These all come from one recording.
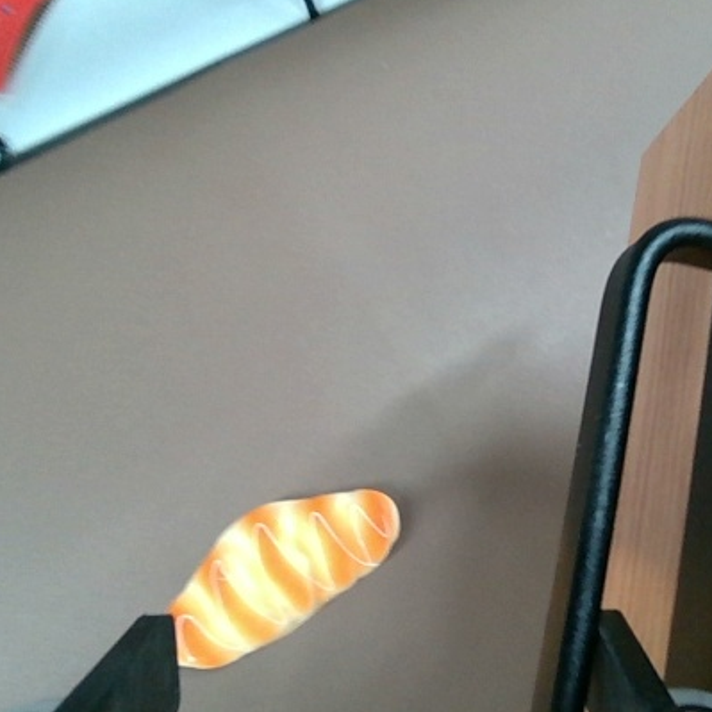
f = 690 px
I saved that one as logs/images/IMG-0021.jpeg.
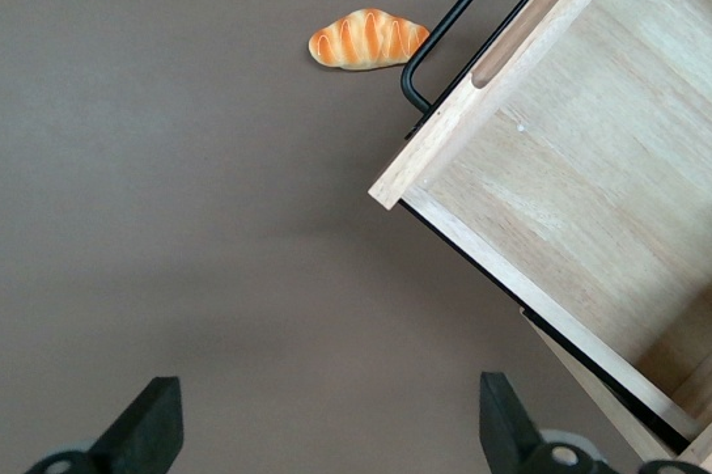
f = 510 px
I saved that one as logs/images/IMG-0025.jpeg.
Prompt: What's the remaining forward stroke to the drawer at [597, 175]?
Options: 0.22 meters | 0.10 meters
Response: 0.22 meters

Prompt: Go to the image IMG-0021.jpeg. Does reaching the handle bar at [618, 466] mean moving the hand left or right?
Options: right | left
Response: right

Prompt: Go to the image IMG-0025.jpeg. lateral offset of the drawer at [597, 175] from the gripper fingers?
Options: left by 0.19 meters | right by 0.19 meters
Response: right by 0.19 meters

